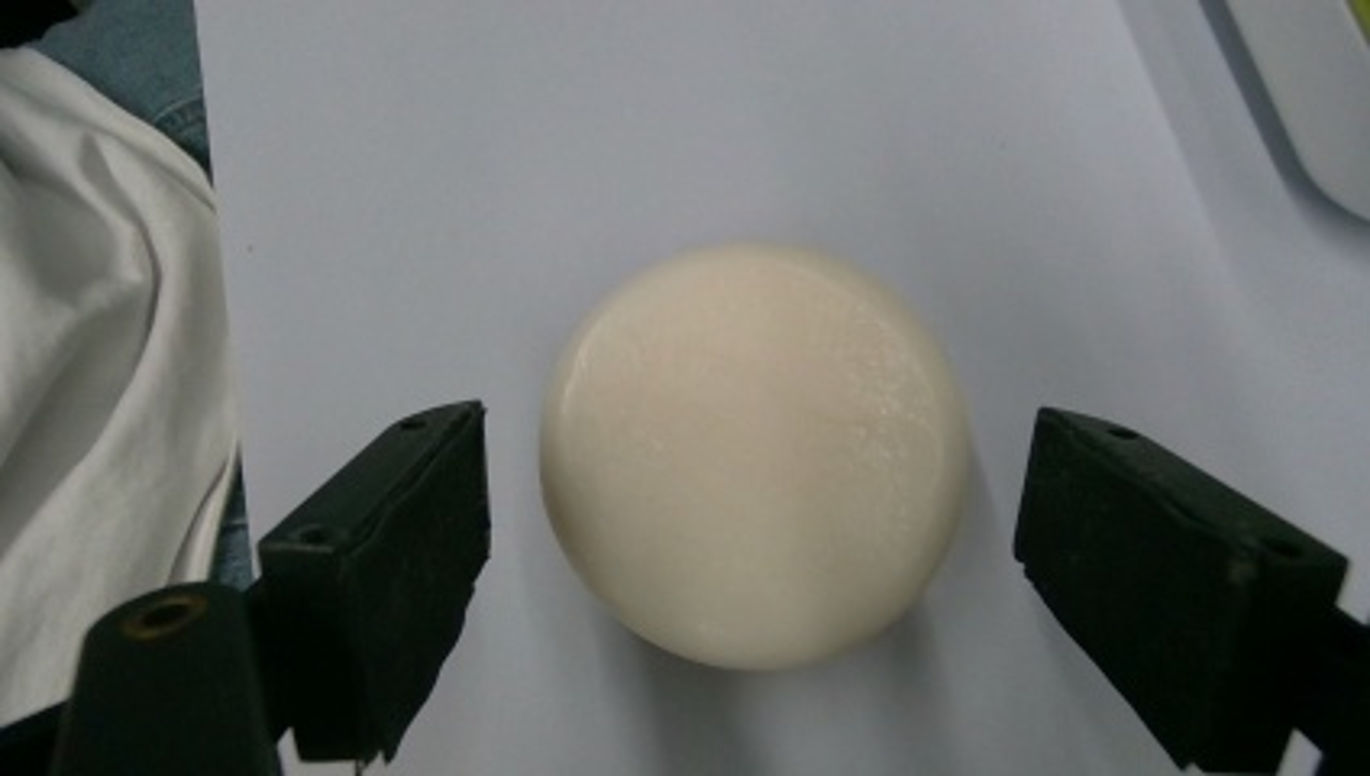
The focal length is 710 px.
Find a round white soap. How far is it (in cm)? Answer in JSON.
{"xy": [754, 415], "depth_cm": 10.5}
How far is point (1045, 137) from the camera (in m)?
0.146
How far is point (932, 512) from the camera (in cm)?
10.0
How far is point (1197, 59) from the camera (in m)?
0.147
